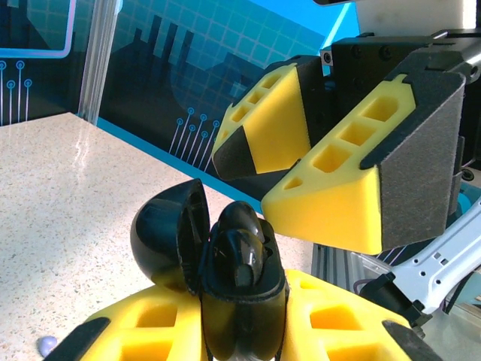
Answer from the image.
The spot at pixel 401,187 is 0.34 meters above the table.
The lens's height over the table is 0.37 meters.
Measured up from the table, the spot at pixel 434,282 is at 0.19 meters.
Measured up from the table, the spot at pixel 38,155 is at 0.00 meters.
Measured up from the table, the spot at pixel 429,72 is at 0.38 meters.
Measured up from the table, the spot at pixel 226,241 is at 0.32 meters.
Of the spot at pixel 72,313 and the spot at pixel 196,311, the spot at pixel 72,313 is lower.
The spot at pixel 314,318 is 0.32 meters above the table.
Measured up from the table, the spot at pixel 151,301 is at 0.30 meters.
